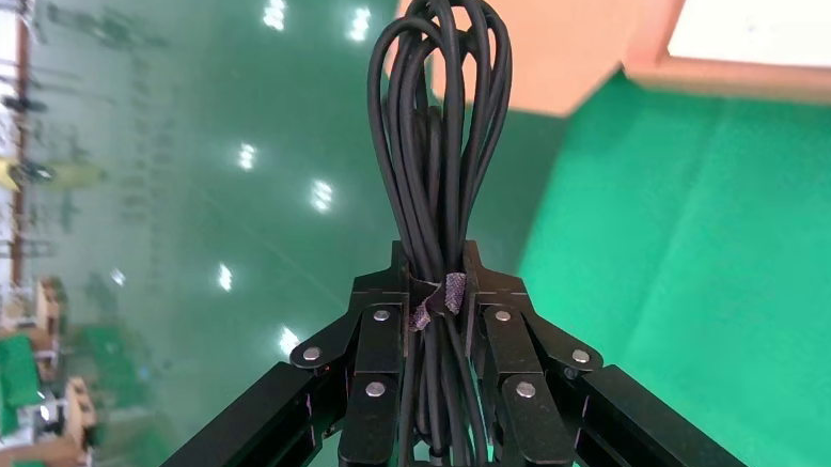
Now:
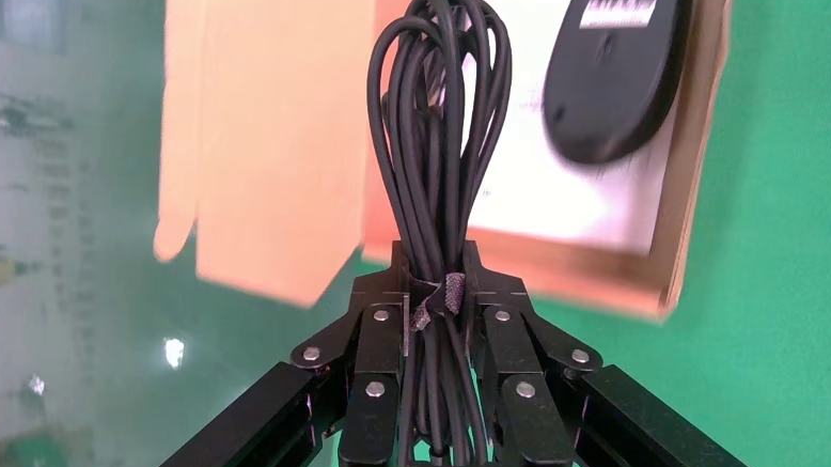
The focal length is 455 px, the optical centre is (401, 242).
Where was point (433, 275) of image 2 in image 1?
moved
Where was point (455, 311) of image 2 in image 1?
moved
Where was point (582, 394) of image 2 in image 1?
on the gripper
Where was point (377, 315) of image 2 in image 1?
on the gripper
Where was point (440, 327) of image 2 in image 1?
moved
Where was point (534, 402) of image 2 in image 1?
on the gripper
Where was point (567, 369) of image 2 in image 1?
on the gripper
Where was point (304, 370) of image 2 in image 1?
on the gripper
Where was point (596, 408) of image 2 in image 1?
on the gripper
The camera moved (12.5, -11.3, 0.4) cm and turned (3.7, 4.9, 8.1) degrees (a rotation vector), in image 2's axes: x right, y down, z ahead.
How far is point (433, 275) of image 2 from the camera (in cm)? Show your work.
Same point in image 1: it moved, so can't triangulate
Depth ≈ 14.9 cm
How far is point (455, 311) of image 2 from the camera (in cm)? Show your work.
Same point in image 1: it moved, so can't triangulate
Depth ≈ 14.6 cm
